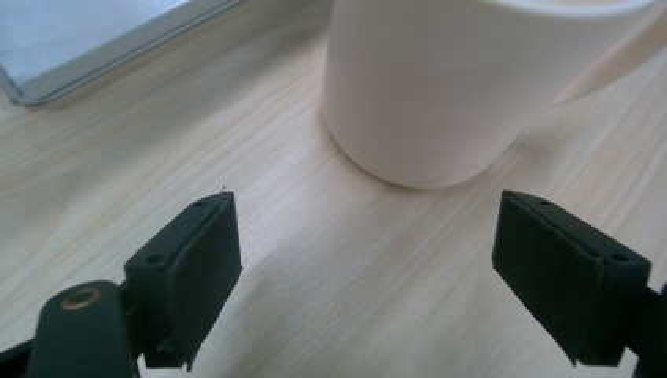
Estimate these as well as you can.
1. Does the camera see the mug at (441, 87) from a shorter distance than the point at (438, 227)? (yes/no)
yes
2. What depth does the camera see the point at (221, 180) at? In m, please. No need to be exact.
About 0.14 m from the camera.
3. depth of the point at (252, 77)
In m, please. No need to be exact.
Close to 0.16 m.
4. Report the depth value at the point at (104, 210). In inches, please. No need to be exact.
It's 5 in away.
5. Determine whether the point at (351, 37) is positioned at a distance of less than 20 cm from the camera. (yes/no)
yes
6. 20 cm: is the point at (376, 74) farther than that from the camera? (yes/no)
no
